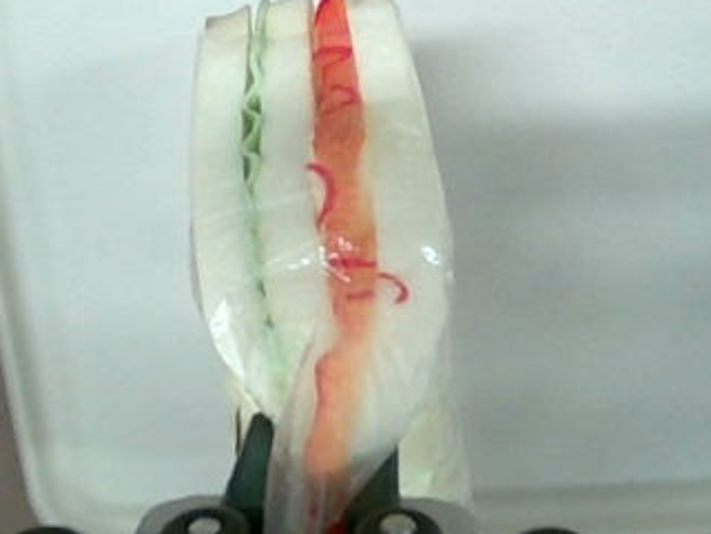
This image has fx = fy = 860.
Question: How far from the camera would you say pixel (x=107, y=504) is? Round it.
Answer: 37 cm

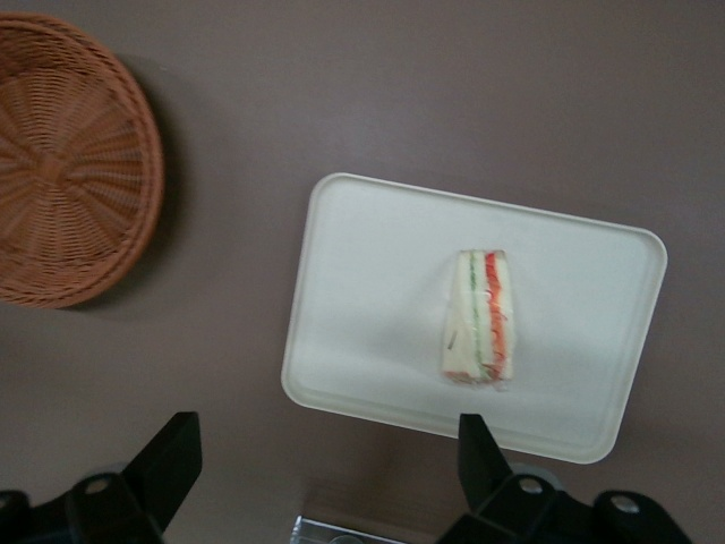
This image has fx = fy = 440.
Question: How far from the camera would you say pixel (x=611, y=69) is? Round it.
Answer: 44 cm

